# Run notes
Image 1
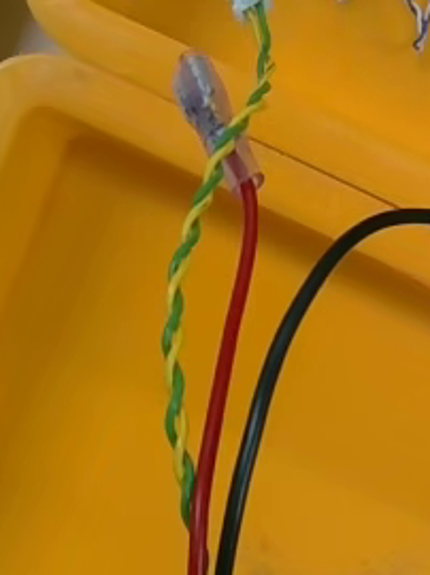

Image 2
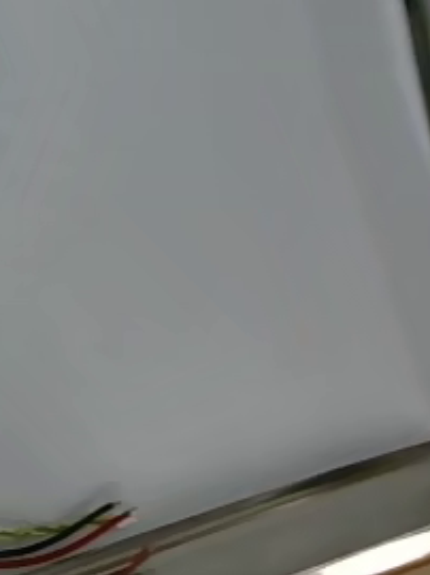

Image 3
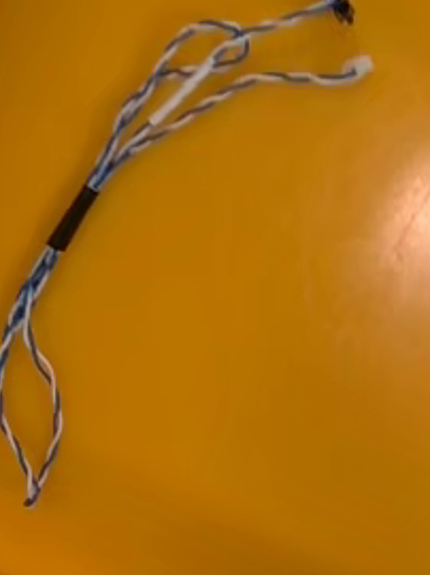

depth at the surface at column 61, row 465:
249 millimetres
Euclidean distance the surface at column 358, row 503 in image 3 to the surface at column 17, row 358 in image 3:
121 millimetres
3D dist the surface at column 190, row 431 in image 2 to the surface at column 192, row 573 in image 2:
40 millimetres
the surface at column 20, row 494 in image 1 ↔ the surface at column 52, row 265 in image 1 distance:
91 millimetres
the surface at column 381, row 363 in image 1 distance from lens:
310 millimetres
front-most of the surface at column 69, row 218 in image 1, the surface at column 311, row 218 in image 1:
The surface at column 311, row 218 in image 1
